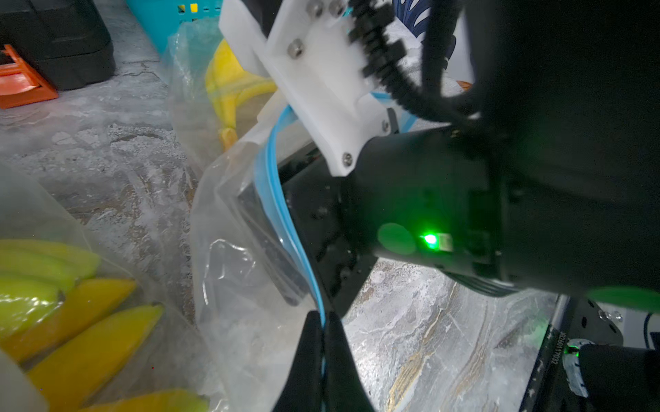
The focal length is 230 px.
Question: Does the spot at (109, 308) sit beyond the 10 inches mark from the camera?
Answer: No

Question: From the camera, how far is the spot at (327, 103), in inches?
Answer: That's 3.6 inches.

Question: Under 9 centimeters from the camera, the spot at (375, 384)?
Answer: No

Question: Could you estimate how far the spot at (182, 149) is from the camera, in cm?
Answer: I'd estimate 22.1 centimeters.

